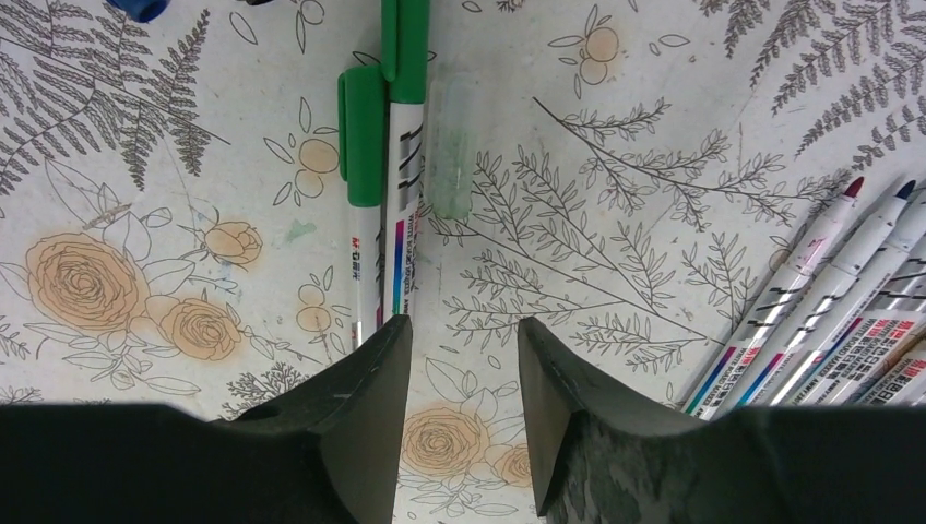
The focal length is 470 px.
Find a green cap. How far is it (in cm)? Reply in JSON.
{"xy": [403, 35], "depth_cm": 13.0}
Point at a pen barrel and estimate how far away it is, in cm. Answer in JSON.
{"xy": [406, 114], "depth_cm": 13.8}
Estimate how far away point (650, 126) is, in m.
0.15
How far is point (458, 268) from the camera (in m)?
0.17
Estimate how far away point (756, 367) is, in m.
0.19
